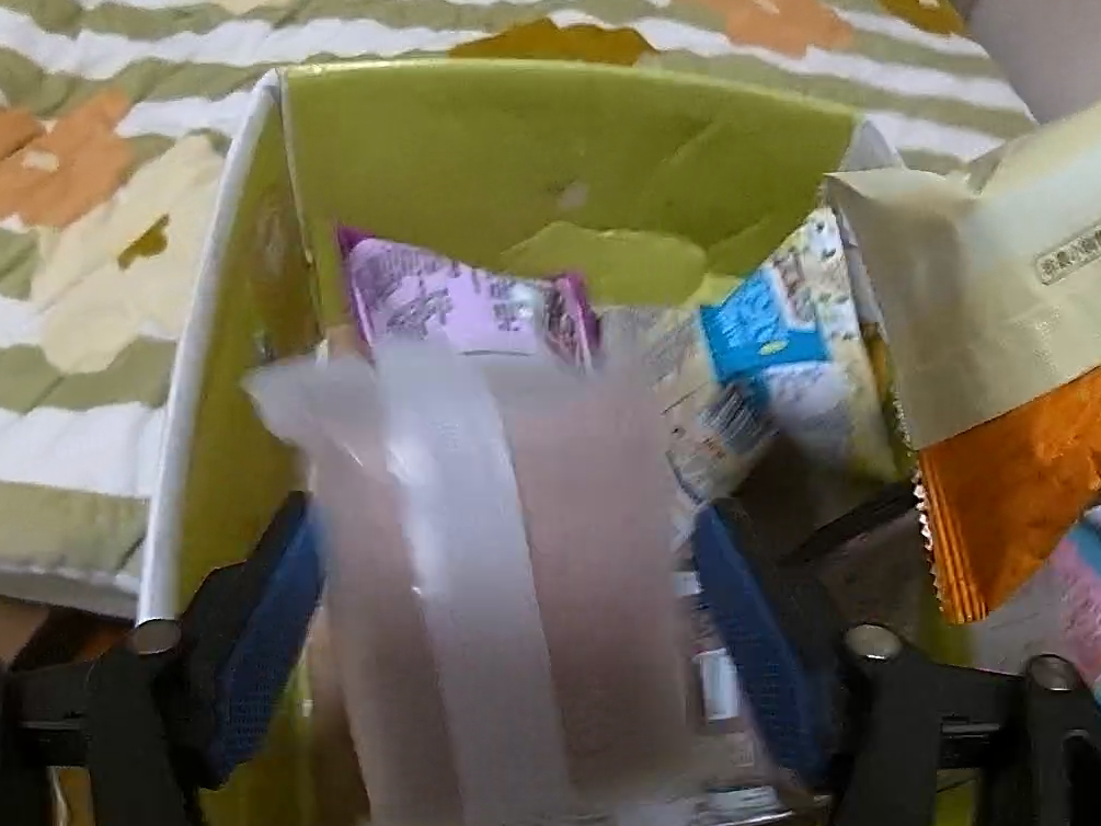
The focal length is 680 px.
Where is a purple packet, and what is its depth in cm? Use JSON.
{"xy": [451, 312], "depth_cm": 21.5}
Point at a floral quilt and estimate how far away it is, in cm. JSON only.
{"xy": [79, 126], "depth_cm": 60.2}
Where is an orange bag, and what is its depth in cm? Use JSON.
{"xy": [1065, 323], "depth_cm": 9.3}
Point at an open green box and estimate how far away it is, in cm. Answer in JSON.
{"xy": [572, 159], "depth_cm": 27.0}
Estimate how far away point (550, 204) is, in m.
0.285
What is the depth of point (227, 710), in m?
0.066
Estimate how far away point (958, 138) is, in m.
0.749
